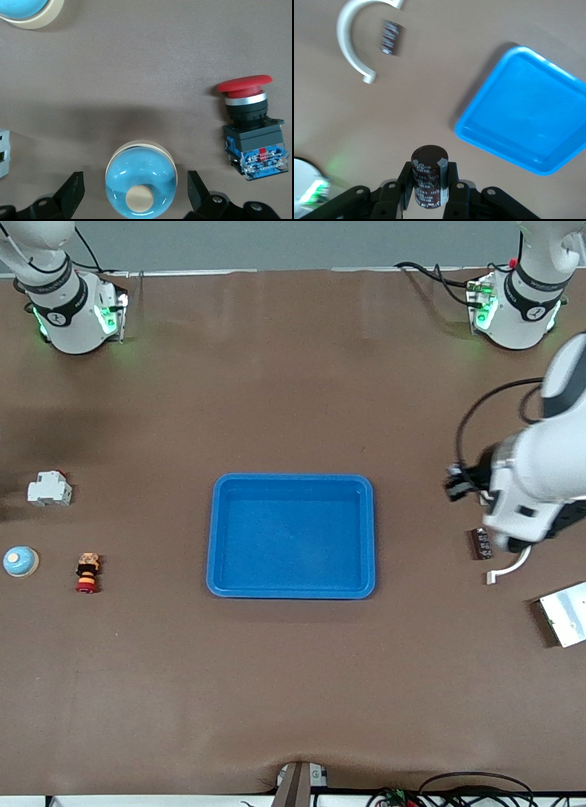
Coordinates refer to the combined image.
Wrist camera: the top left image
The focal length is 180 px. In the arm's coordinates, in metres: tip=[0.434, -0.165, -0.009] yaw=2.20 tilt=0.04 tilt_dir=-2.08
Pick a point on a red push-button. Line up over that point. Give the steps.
Red push-button: at (249, 123)
Where the gripper would land: (135, 174)
Offset right in the picture ≈ 0.090 m
Offset up in the picture ≈ 0.051 m
Picture right, in the arm's axes = (cos(yaw), sin(yaw)) = (cos(2.20), sin(2.20)) = (-0.589, 0.808)
Picture up, in the arm's axes = (-sin(yaw), cos(yaw)) = (-0.808, -0.589)
Move = offset right × picture right + offset up × picture up = 0.090 × (-0.589, 0.808) + 0.051 × (-0.808, -0.589) = (-0.094, 0.043) m
Target = tip + move = (0.434, -0.165) + (-0.094, 0.043) = (0.340, -0.122) m
Distance to move = √((-0.094)² + 0.043²) = 0.103 m
Lined up before moving (within 0.02 m)? 0.103 ≥ 0.02, so no
